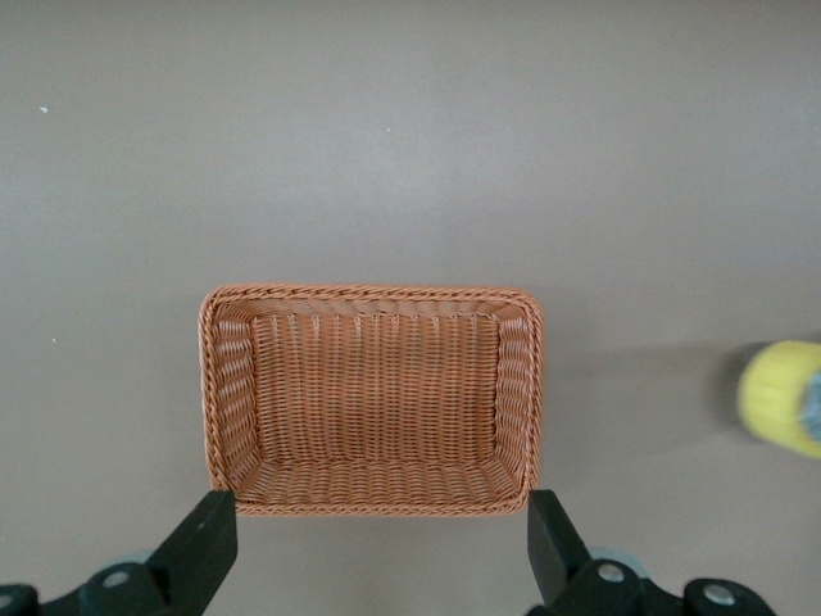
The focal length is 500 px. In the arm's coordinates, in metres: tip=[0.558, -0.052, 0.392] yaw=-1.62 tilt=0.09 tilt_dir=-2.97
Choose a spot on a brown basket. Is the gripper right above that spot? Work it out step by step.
Brown basket: pixel (377, 401)
Spot straight below the gripper: (398, 311)
Offset right in the picture ≈ -0.027 m
Offset up in the picture ≈ -0.104 m
Picture right, in the arm's axes = (cos(yaw), sin(yaw)) = (cos(-1.62), sin(-1.62)) = (-0.049, -0.999)
Picture up, in the arm's axes = (-sin(yaw), cos(yaw)) = (0.999, -0.049)
Move = offset right * picture right + offset up * picture up = -0.027 * (-0.049, -0.999) + (-0.104) * (0.999, -0.049) = (-0.103, 0.032) m
Target = tip + move = (0.558, -0.052) + (-0.103, 0.032) = (0.455, -0.020) m
Length of the move = sqrt((-0.103)^2 + 0.032^2) = 0.108 m
Lined up (within 0.02 m)? 0.108 >= 0.02, so no
